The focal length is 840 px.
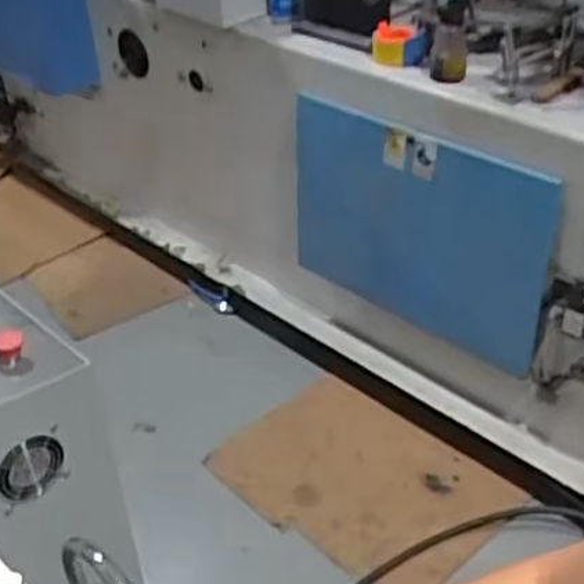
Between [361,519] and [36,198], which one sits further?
[36,198]

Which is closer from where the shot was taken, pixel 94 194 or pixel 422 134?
pixel 422 134

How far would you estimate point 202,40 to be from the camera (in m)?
1.77

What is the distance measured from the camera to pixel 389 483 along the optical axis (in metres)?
1.68

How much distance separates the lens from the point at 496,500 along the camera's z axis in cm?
162.0

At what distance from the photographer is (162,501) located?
64.86 inches

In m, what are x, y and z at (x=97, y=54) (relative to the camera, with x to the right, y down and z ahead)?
(-0.486, -0.593, 2.097)

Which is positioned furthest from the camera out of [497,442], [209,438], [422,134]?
[209,438]

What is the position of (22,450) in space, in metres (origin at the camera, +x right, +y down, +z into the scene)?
(-0.324, 0.191, 1.020)

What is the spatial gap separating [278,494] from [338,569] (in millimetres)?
190

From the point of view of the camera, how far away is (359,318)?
1.92m

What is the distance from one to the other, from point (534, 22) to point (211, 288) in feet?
3.31

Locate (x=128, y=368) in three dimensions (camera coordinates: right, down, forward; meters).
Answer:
(-0.364, 0.171, 1.875)

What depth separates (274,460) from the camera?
1.71 m

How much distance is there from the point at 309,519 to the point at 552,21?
106.1cm

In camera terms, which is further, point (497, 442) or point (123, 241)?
point (123, 241)

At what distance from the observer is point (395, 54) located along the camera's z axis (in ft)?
5.13

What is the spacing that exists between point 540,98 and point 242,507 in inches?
37.75

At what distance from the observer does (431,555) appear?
5.137 feet

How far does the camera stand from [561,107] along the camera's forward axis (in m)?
1.37

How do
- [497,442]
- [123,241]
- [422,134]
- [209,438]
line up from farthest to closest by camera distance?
1. [123,241]
2. [209,438]
3. [497,442]
4. [422,134]

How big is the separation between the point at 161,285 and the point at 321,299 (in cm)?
48.7

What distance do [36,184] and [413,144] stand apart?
4.722ft
